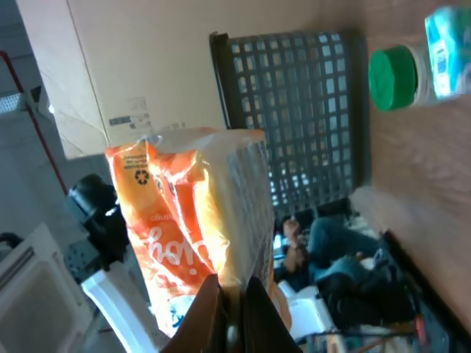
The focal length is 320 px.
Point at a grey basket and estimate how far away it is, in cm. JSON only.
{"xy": [291, 82], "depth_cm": 57.5}
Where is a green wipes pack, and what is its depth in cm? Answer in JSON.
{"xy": [463, 27], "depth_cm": 26.8}
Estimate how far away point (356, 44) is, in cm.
57.3
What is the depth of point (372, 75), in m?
0.356
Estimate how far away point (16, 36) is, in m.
2.986
